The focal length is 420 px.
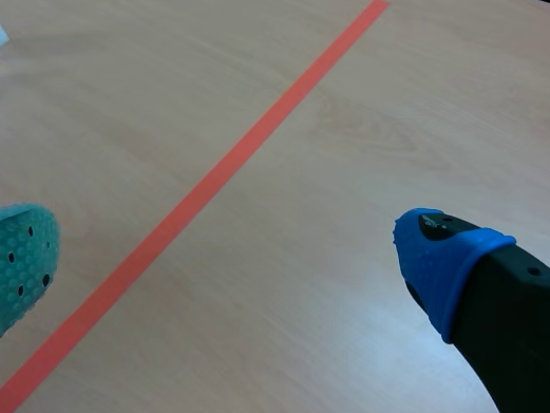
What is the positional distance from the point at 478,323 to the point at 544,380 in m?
0.018

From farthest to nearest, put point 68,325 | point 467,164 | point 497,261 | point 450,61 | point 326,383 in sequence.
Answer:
1. point 450,61
2. point 467,164
3. point 68,325
4. point 326,383
5. point 497,261

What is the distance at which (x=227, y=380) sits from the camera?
0.923ft

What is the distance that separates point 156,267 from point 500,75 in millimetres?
395

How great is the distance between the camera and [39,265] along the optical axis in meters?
0.106

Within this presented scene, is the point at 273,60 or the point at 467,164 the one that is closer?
the point at 467,164

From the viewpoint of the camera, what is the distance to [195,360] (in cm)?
28.8

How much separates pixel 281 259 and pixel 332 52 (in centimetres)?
25.6

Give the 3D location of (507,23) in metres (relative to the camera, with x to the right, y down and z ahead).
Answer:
(0.269, -0.212, 0.482)

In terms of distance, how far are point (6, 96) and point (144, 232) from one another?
0.798 ft

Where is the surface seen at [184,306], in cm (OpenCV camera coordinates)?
(-6.9, 7.6, 30.9)

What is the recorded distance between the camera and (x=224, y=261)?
0.328 metres

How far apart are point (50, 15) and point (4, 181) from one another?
0.256m

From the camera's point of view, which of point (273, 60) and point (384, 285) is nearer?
point (384, 285)

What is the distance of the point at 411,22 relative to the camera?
486 mm

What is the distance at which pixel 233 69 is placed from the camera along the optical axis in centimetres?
44.7

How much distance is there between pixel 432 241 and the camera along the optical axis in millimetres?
97

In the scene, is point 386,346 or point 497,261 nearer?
point 497,261

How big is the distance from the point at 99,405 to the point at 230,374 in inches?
3.57

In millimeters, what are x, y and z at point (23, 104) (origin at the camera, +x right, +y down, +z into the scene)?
(-265, -108, 426)

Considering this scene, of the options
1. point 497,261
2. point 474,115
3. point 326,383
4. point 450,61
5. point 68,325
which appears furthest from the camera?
point 450,61

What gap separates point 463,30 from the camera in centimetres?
47.6

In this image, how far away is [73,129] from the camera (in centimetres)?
40.6
